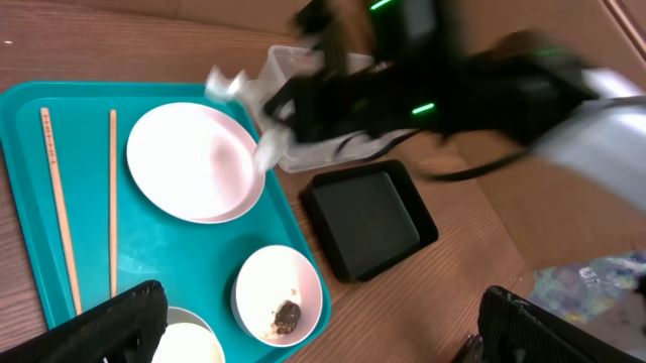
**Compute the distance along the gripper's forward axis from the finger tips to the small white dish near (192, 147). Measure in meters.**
0.368 m

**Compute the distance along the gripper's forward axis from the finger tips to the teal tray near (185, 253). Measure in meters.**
0.251 m

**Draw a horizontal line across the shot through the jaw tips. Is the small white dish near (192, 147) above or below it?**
above

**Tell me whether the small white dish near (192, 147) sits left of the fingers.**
yes

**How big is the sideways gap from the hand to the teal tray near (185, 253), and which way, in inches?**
6.7 in to the left

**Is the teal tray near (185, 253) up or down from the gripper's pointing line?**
down

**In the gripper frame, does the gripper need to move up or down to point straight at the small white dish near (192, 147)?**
down

